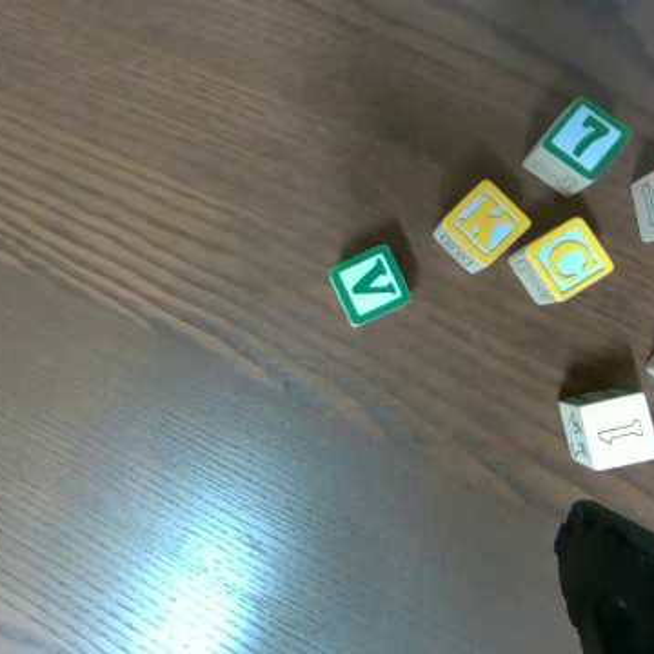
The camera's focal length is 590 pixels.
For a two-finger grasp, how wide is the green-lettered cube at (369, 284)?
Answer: 3.1cm
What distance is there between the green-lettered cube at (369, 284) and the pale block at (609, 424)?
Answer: 12.5cm
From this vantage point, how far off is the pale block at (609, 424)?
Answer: 26.5cm
